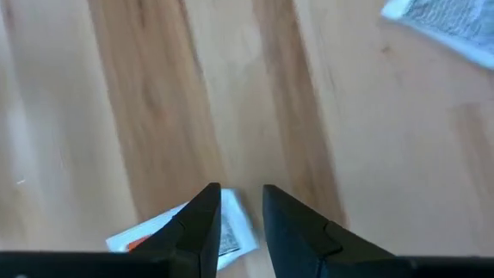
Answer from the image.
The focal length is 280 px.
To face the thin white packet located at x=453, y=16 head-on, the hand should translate 79 millimetres to the right and 68 millimetres up.
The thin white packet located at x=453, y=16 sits 106 millimetres from the camera.
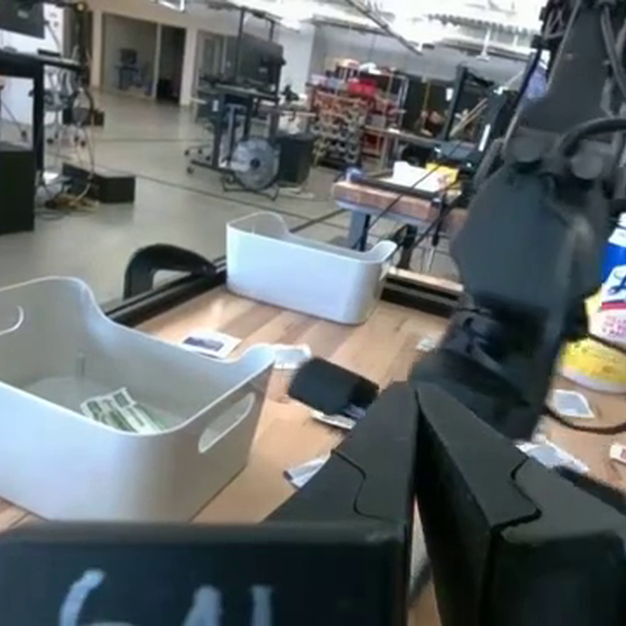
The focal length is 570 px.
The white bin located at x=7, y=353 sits 391 millimetres from the camera.
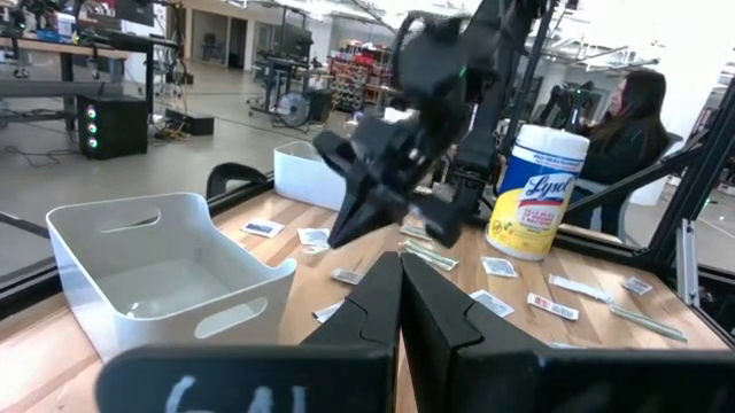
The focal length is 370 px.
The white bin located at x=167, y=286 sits 380 millimetres from the camera.
